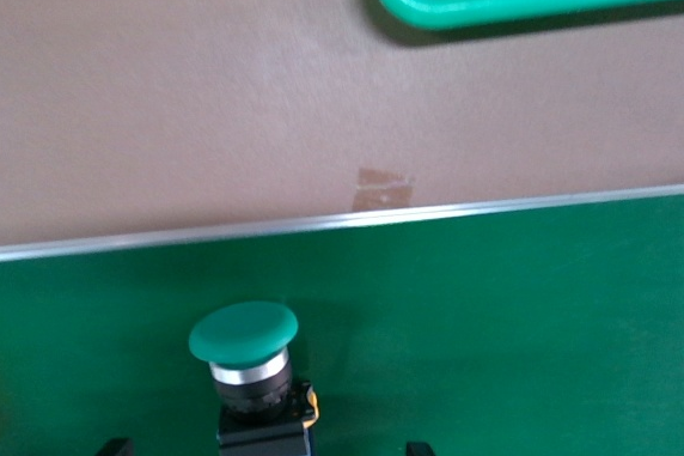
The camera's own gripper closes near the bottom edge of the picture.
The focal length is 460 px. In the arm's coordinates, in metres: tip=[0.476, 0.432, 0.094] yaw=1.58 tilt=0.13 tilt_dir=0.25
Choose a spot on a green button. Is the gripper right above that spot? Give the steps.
Green button: at (255, 405)
Spot straight below the gripper: (273, 454)
Error right in the picture ≈ -0.007 m
Error up in the picture ≈ 0.018 m
Picture right, in the arm's axes = (cos(yaw), sin(yaw)) = (cos(1.58), sin(1.58)) = (-0.009, 1.000)
Picture up, in the arm's axes = (-sin(yaw), cos(yaw)) = (-1.000, -0.009)
Move = error right × picture right + error up × picture up = -0.007 × (-0.009, 1.000) + 0.018 × (-1.000, -0.009) = (-0.018, -0.007) m
Target = tip + move = (0.476, 0.432) + (-0.018, -0.007) = (0.458, 0.425) m
Distance to move = √((-0.018)² + (-0.007)²) = 0.019 m
Lined up (within 0.02 m)? 0.019 < 0.02, so yes
